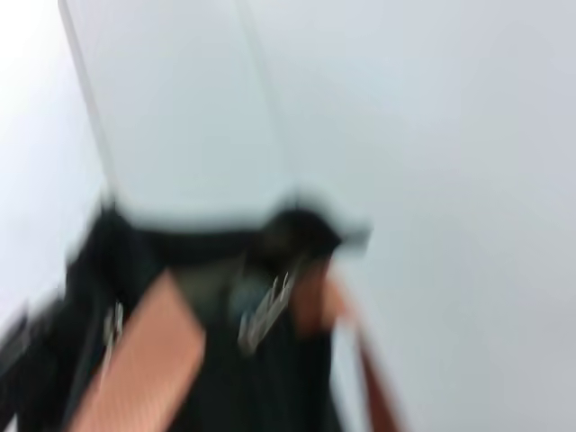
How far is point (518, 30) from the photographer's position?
1.617 ft

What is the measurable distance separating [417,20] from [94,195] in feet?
1.936

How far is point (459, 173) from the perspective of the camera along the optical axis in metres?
0.534

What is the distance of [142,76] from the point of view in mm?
823

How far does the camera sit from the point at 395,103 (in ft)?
1.879

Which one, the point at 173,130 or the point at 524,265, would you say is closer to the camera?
the point at 524,265

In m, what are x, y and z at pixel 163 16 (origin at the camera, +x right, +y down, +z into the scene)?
(-0.186, -0.285, 0.781)

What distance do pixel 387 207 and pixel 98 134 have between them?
54.0cm

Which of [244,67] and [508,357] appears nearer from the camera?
[508,357]

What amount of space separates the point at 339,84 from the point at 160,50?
0.317 m

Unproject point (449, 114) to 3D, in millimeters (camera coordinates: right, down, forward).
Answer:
(153, -101, 538)

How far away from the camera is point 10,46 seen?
0.860 m

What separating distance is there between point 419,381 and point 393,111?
0.925 ft

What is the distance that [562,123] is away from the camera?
0.481 m

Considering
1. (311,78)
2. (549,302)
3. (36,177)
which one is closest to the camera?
(549,302)

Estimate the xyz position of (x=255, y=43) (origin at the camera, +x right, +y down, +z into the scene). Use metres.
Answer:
(-0.049, -0.218, 0.686)

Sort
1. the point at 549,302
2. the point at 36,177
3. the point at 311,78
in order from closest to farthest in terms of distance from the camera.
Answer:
the point at 549,302
the point at 311,78
the point at 36,177

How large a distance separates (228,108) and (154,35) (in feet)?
0.584

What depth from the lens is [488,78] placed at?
1.685 feet

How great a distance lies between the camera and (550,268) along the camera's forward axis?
0.484m

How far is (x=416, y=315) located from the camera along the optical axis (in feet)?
1.847

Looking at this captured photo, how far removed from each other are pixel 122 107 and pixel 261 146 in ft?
0.949

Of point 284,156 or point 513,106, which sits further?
point 284,156
